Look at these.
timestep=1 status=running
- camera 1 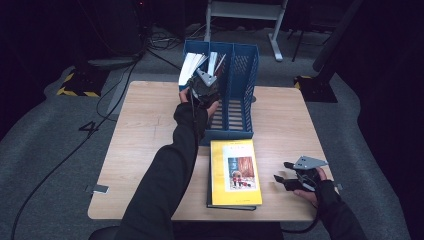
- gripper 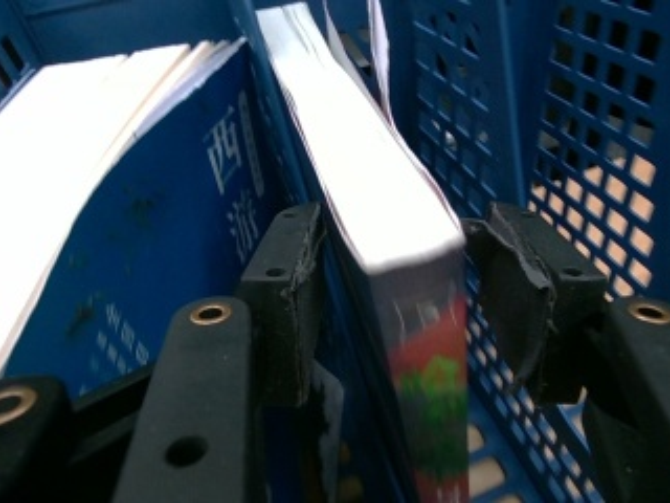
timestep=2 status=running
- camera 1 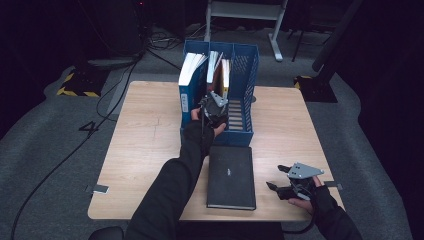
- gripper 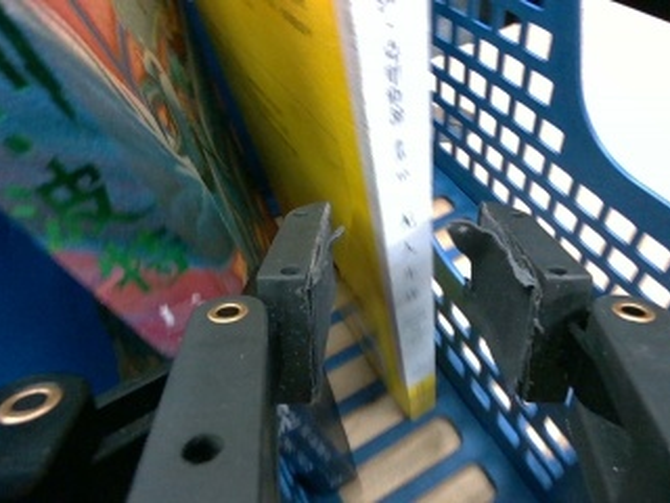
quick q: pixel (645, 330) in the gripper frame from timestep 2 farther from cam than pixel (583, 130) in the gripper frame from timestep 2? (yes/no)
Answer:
no
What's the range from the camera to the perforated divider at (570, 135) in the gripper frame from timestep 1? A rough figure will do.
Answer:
About 25 cm.
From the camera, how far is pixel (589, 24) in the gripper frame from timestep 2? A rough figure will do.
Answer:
40 cm or so.
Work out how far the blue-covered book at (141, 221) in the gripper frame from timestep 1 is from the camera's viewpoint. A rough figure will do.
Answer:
It's about 11 cm away.
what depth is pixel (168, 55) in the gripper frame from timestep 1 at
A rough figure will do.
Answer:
Roughly 17 cm from the viewpoint.
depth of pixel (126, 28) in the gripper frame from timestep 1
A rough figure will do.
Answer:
Depth: 20 cm.
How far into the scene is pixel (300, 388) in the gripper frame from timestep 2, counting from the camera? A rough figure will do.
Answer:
Depth: 8 cm.
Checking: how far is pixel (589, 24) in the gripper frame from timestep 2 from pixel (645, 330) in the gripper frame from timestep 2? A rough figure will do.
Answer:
Looks like 45 cm.
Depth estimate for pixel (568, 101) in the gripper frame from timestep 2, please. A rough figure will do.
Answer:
18 cm.
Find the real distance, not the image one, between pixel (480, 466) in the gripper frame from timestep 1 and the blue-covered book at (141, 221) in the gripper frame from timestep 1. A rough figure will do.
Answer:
The distance is about 25 cm.
